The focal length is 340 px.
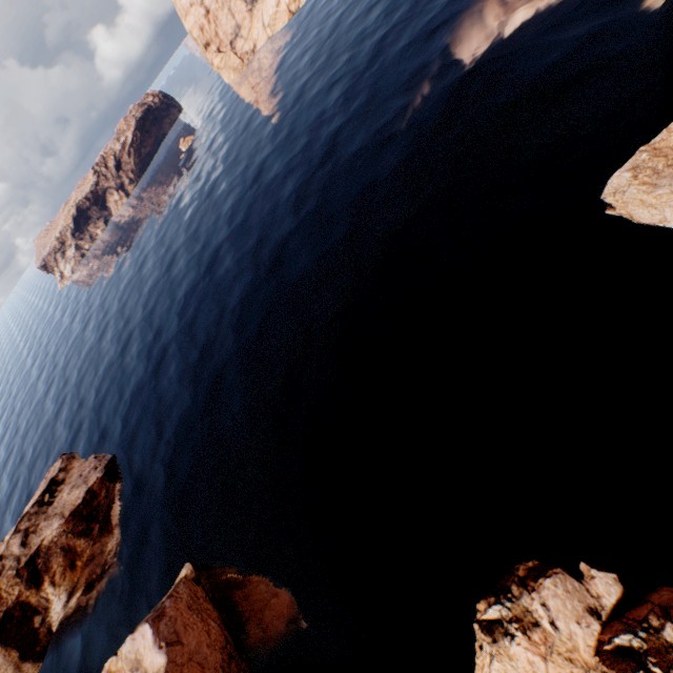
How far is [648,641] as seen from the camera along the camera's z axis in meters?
13.4

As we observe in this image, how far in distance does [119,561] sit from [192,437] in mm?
16909

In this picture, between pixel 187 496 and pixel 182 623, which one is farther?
pixel 187 496

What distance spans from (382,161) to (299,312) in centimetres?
2188

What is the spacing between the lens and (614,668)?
537 inches

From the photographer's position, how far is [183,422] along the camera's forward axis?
45.2 m

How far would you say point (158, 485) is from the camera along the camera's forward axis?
42750 millimetres

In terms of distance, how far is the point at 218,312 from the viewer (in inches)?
2051

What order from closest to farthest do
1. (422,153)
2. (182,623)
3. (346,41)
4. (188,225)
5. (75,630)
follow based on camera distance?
(182,623)
(422,153)
(75,630)
(346,41)
(188,225)

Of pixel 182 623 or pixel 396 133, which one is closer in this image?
pixel 182 623

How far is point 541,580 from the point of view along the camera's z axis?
16.9 m

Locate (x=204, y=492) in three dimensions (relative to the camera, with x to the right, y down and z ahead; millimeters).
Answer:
(-14450, 17098, 36844)

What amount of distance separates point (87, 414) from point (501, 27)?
91.0m

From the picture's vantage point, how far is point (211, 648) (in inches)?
944

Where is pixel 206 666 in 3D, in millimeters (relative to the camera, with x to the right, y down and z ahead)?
(-8816, 22380, 22844)

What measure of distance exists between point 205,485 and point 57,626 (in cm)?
3067

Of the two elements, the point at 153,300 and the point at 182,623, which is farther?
the point at 153,300

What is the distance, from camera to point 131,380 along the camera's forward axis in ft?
202

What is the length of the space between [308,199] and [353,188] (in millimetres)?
8856

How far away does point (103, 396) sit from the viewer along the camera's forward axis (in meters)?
66.8

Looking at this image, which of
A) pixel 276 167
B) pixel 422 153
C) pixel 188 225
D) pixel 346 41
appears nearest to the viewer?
pixel 422 153

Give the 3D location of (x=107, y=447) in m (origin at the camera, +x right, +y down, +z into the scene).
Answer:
(-38.17, 18.51, 56.16)

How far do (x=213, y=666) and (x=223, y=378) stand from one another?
1089 inches
